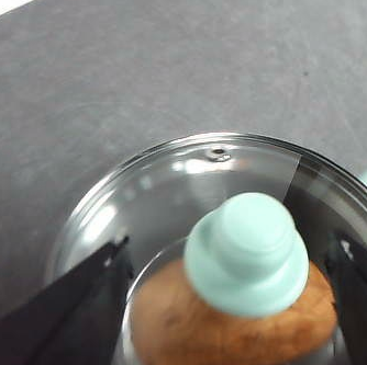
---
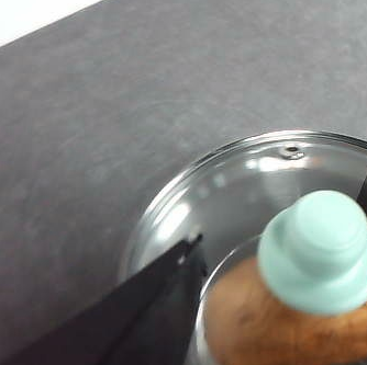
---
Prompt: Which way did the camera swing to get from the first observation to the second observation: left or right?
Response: left

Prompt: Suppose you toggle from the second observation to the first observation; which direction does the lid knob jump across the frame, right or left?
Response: left

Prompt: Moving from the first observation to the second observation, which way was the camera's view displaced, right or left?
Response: left

